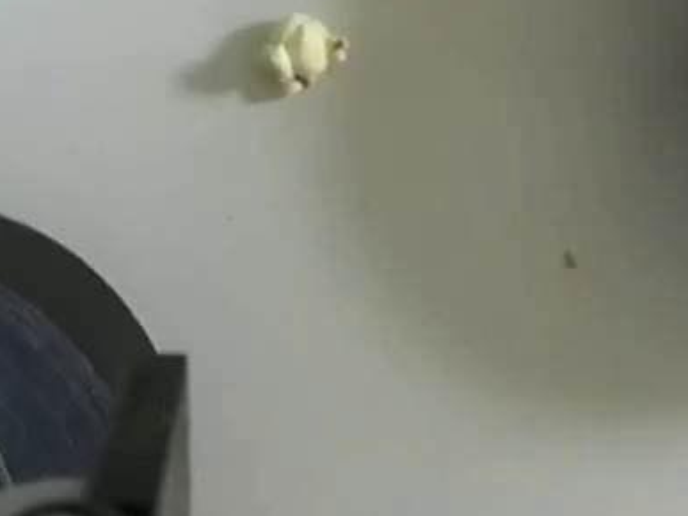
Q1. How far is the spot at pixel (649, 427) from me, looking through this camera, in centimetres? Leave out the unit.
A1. 38.5

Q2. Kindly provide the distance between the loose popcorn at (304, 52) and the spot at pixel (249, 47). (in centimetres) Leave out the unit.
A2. 1.9

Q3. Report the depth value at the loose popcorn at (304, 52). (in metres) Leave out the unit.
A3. 0.355

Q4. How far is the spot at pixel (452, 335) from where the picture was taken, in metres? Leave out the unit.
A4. 0.381

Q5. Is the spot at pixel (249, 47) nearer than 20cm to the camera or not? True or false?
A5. False.

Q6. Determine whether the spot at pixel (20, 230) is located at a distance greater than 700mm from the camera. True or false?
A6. False.

